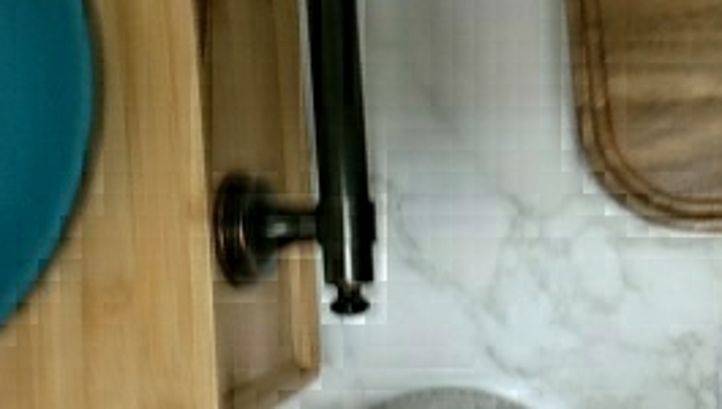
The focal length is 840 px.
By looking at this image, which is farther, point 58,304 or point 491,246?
point 491,246

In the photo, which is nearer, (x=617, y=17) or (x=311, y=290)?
(x=617, y=17)

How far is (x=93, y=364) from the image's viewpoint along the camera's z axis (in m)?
0.329

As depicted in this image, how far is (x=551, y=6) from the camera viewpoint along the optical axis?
41.1 centimetres

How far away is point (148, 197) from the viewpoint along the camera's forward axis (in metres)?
0.323

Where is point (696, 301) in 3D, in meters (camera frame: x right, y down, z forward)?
(0.161, 0.047, 0.393)

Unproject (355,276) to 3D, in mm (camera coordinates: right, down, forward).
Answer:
(-2, 29, 343)

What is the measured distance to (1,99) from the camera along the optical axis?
0.333 meters

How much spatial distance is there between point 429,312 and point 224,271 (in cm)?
12.5

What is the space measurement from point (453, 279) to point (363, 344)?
0.058 meters

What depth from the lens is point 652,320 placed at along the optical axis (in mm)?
399

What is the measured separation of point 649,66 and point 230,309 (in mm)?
220

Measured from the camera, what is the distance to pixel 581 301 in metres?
0.407

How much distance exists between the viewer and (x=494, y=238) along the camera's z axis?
41.9 cm

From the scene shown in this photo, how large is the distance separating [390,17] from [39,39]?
0.582 ft

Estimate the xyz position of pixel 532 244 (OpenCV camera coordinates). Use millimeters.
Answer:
(86, 20, 414)

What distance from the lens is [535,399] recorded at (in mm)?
413

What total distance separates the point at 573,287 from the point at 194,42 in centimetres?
21.4

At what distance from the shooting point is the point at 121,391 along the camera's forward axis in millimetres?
327

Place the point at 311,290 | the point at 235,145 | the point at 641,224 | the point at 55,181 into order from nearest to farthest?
the point at 55,181, the point at 235,145, the point at 641,224, the point at 311,290

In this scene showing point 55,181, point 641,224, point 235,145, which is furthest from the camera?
point 641,224

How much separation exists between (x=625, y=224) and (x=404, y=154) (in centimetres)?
11.6

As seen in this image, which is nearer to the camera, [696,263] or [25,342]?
[25,342]
